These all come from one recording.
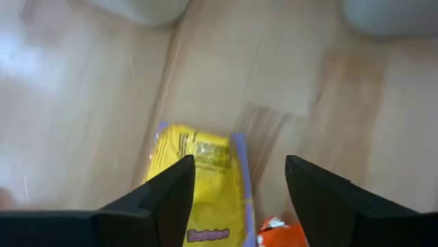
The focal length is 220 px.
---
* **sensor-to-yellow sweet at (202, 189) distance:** 5.0 inches
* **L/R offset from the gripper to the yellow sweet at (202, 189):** left by 0.8 inches
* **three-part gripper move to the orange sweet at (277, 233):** right by 0.9 inches, down by 1.8 inches, forward by 0.0 inches
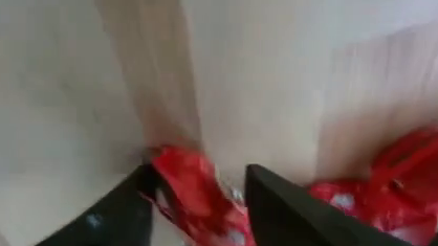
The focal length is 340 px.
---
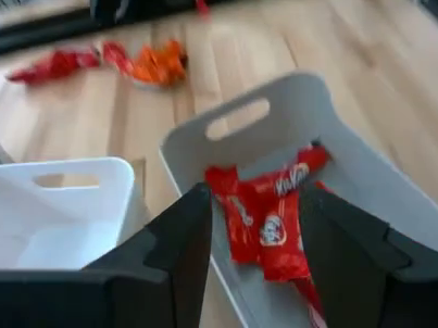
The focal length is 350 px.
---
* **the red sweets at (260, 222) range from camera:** 10.5 inches
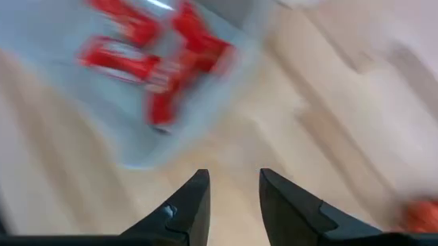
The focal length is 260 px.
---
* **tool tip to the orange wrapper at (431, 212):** 6.1 inches
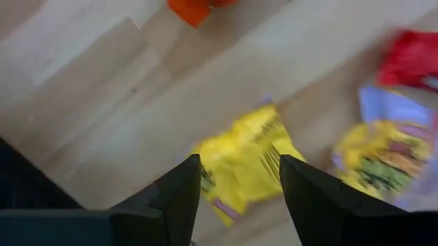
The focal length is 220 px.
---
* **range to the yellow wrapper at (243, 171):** 5.5 inches
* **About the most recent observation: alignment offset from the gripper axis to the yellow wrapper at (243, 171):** right by 0.2 inches, down by 0.8 inches
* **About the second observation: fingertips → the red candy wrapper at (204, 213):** 0.4 inches
